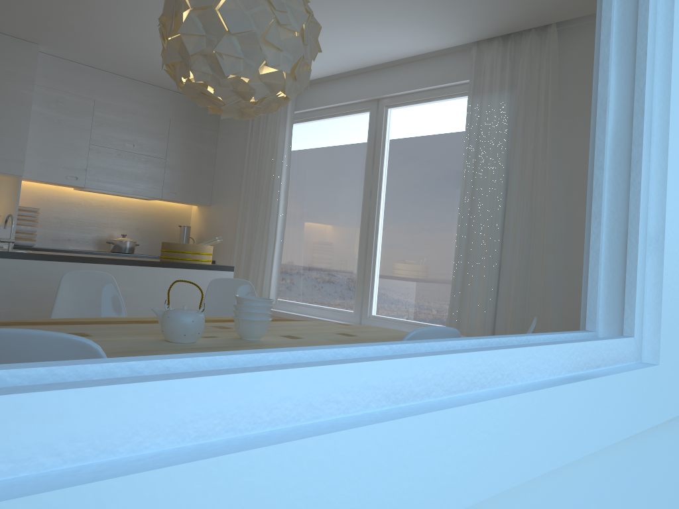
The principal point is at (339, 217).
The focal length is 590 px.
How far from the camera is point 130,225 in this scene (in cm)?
629

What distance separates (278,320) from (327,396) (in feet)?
8.93

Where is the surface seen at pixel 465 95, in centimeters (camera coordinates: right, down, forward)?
(95, -92, 443)

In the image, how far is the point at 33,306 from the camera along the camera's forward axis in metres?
3.38

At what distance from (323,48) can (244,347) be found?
10.3 feet

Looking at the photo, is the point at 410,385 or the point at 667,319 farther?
the point at 667,319

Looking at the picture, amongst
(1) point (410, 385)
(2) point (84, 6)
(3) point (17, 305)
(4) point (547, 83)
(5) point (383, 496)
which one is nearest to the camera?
(5) point (383, 496)

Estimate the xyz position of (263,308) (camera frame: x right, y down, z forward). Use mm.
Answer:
(-285, 342, 2202)

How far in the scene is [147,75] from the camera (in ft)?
18.8

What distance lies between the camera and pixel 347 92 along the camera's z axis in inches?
206

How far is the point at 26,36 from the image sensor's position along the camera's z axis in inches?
193

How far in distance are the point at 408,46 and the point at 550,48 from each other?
1.04 meters

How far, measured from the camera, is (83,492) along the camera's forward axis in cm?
20

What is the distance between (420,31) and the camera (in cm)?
412

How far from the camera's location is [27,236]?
5310 mm

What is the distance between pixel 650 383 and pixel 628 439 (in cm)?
11

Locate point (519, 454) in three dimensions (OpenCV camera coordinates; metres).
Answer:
(0.13, 0.17, 0.42)

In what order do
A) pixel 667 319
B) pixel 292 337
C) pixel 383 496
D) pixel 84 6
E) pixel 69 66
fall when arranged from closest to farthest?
pixel 383 496
pixel 667 319
pixel 292 337
pixel 84 6
pixel 69 66

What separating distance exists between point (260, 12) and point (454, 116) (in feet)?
8.70

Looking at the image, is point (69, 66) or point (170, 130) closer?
point (69, 66)

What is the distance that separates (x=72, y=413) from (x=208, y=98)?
2.15 metres

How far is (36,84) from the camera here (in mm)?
5254

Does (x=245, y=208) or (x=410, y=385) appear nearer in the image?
(x=410, y=385)
